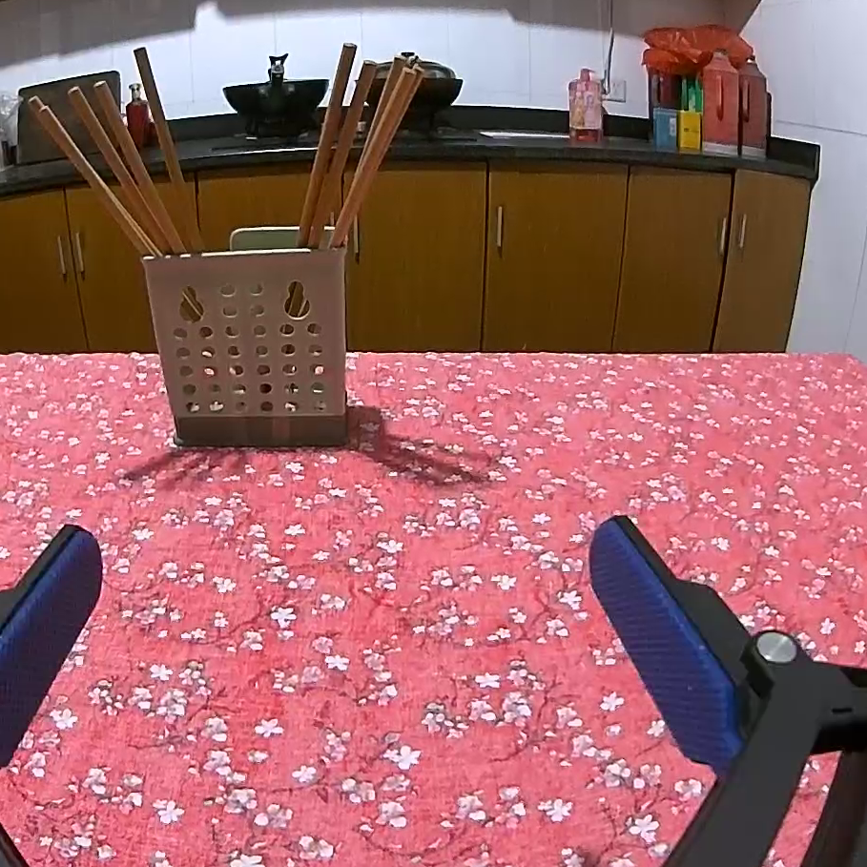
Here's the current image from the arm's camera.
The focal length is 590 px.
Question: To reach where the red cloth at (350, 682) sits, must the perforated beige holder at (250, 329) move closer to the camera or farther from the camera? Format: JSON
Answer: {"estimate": "closer"}

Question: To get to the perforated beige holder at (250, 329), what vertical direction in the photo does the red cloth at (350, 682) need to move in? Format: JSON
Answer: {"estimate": "up"}

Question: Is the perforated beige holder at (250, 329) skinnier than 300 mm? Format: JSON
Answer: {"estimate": true}

